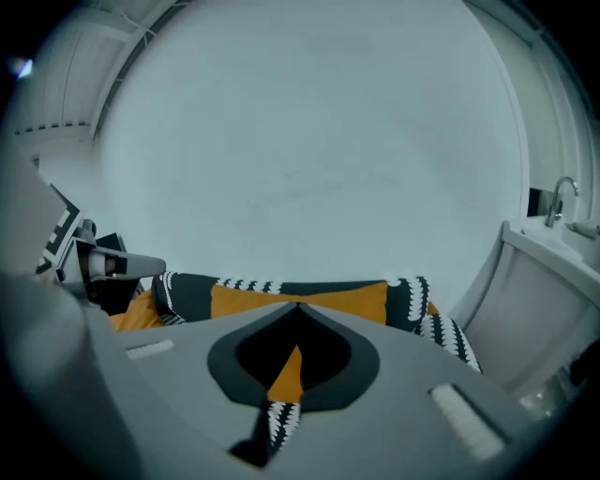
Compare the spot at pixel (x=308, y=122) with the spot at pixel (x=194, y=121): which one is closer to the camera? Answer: The spot at pixel (x=308, y=122).
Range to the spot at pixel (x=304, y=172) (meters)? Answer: 0.379 metres.
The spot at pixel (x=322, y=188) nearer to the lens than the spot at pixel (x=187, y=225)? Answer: Yes.
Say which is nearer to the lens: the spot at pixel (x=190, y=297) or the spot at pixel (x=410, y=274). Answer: The spot at pixel (x=410, y=274).
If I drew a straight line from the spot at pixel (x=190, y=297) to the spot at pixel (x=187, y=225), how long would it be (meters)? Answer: 0.366 metres.
